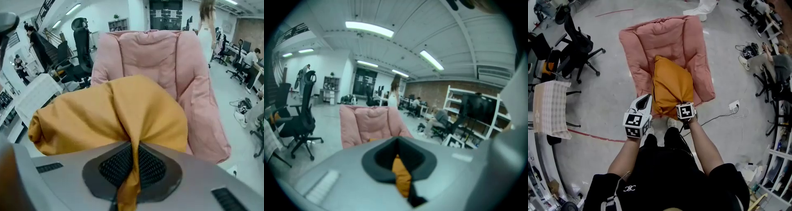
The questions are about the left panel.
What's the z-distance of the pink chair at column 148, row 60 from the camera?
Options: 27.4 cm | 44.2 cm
44.2 cm
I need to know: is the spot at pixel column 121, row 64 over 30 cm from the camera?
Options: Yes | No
Yes
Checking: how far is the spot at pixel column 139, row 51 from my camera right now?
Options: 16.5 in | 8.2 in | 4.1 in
16.5 in
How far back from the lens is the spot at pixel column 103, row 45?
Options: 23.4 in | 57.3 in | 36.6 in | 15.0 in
15.0 in
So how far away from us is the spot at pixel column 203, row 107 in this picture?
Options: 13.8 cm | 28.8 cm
28.8 cm
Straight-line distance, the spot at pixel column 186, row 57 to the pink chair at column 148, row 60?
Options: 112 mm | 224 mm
224 mm
